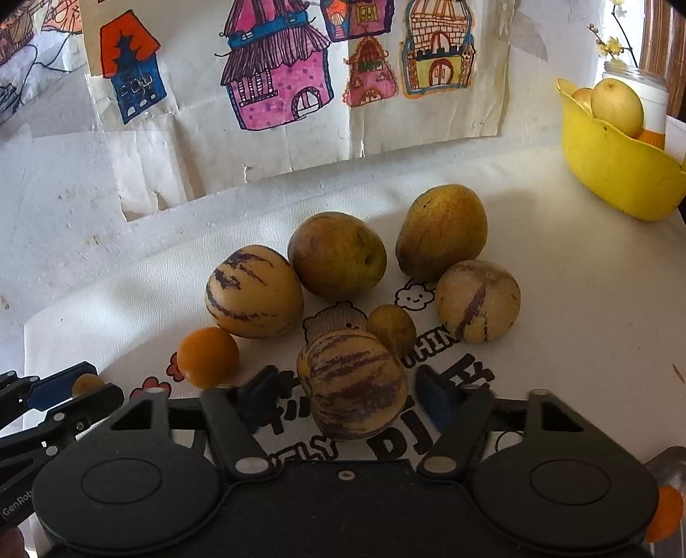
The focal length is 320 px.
Q1. the depth at the orange at pixel <206, 355> (centimeters)? Format: JSON
A1. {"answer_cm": 15.3}

Q2. I'm wondering whether the striped melon-like fruit at pixel <353, 382> is less wide than 2.4 cm. Format: JSON
A2. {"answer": false}

Q3. Estimate depth: the brown fruit at pixel <477, 295>. In centimeters, please. Format: JSON
A3. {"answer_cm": 15.4}

